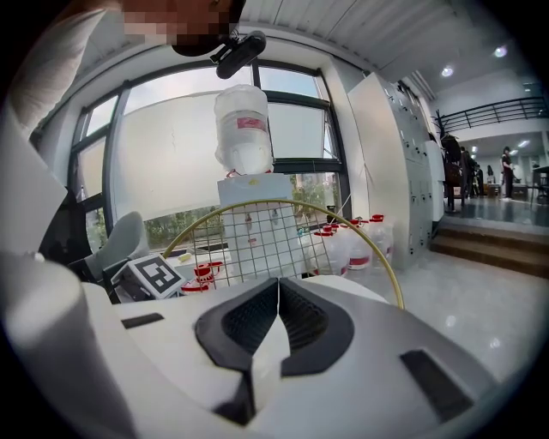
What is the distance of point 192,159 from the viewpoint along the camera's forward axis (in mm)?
1030

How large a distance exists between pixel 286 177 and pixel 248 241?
31.9 cm

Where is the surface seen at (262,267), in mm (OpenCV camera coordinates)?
(-61, 211, 526)

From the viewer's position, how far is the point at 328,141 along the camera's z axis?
1.43 meters

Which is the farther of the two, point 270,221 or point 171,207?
point 171,207

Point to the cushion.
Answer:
[262,352]

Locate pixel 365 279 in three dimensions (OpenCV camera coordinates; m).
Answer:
(0.729, 0.512, 0.875)

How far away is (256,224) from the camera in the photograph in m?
0.51

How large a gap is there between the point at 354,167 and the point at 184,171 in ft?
5.68

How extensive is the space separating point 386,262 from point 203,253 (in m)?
1.18

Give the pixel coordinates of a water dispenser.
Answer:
(244, 138)

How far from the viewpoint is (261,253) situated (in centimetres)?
52.5

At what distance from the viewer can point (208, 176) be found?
1.09 metres

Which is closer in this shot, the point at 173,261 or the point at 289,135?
the point at 173,261

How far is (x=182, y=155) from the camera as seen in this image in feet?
3.27

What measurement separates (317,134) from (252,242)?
5.161ft

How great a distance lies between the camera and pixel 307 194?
1.53 metres

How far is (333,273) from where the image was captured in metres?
0.81
